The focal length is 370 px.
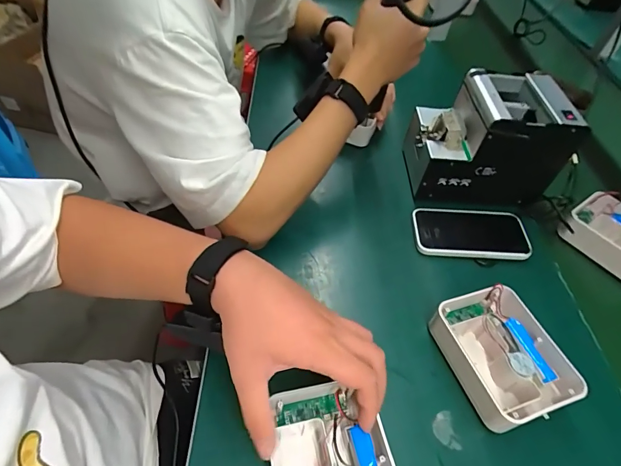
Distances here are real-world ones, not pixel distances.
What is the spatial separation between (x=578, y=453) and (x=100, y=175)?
2.315 feet

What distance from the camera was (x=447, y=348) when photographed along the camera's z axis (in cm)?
38.6

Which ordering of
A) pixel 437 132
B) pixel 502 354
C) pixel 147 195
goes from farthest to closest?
1. pixel 147 195
2. pixel 437 132
3. pixel 502 354

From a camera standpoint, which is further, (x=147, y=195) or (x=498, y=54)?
(x=498, y=54)

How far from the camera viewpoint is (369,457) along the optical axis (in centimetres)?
31.6

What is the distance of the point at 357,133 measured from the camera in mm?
590

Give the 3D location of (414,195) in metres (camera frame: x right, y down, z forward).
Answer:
(0.154, -0.056, 0.553)

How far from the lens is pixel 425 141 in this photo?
52.4 centimetres

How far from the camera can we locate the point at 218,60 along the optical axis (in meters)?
0.404

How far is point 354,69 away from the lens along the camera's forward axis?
455 mm

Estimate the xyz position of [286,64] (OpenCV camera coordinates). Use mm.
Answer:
(-51, -362, 803)

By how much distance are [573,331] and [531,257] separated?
0.101 metres

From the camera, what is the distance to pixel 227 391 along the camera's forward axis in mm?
338

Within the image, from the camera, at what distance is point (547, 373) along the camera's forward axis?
0.375 meters

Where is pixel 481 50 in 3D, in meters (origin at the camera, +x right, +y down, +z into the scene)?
(0.482, -0.515, 1.051)

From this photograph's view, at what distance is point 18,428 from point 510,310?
1.526 feet

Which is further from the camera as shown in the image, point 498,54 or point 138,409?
point 498,54

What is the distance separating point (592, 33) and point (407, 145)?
3.096ft

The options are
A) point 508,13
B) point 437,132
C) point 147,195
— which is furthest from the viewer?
point 508,13

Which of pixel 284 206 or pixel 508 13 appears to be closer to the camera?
pixel 284 206

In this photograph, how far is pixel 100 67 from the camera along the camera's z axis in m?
0.412

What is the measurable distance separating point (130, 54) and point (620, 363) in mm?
698

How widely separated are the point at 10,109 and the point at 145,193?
1592 millimetres
